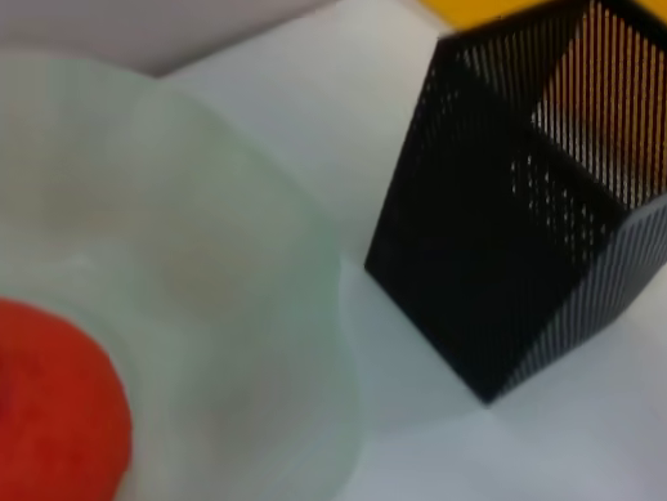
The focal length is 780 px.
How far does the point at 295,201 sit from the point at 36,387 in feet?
0.311

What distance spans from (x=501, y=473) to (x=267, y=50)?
0.705ft

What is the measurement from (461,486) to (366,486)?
0.100ft

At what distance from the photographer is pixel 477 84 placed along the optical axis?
0.694 ft

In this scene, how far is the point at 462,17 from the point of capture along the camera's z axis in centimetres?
38.2

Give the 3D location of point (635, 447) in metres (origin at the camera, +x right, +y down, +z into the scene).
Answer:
(0.101, 0.066, 0.267)

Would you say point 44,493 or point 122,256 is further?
point 122,256

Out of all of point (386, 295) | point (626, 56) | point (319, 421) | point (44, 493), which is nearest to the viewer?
point (44, 493)

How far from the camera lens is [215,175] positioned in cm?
25.8

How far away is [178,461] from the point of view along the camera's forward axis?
0.235m

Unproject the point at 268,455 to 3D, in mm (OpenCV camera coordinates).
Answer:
(-19, 58, 224)

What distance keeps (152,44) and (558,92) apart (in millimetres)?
165

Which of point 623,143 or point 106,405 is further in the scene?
point 623,143

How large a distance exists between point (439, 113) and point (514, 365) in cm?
8.2

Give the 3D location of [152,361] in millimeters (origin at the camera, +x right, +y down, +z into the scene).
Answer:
(-59, 36, 256)

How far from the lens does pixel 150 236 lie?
26.9cm

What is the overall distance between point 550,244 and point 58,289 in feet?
0.533

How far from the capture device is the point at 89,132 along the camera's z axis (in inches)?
10.40

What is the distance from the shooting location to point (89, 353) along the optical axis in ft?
0.716

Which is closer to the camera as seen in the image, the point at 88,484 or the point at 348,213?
the point at 88,484

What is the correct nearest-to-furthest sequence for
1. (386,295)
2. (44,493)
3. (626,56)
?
(44,493) < (626,56) < (386,295)

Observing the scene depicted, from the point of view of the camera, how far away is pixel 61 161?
267 millimetres

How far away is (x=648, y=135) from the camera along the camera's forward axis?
0.836ft
